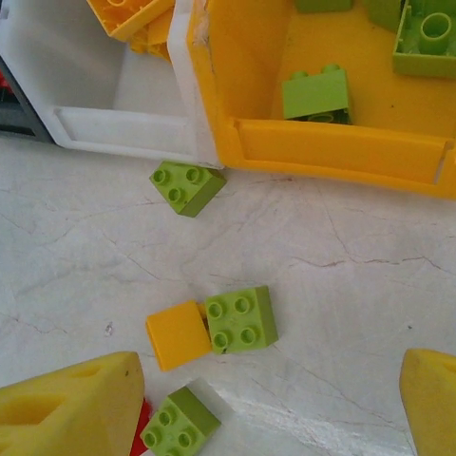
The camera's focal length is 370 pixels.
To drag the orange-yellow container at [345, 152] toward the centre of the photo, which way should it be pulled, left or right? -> Left
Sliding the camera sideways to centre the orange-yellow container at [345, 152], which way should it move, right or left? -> Right
